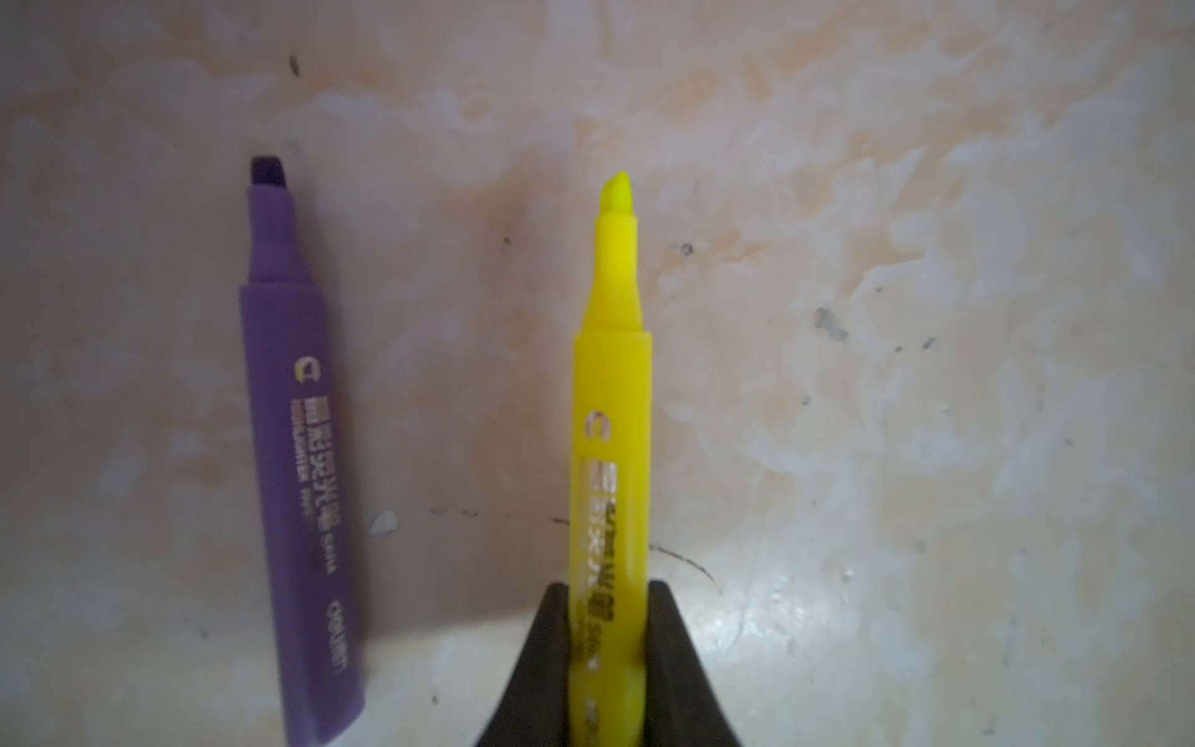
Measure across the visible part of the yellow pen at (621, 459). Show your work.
True size ≈ 1.3 cm
Opposite edges: (572, 459), (649, 460)
Size in the image = √((649 - 572)² + (460 - 459)²) = 77 px
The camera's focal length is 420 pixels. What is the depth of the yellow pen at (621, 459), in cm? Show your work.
Depth = focal length · true size / size in the image = 420 · 1.3 / 77 = 7.1 cm
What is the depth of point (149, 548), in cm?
9.5
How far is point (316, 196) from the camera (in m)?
0.10
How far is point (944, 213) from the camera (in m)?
0.12
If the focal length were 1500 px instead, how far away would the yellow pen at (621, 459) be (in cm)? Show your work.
Depth = focal length · true size / size in the image = 1500 · 1.3 / 77 = 25.3 cm
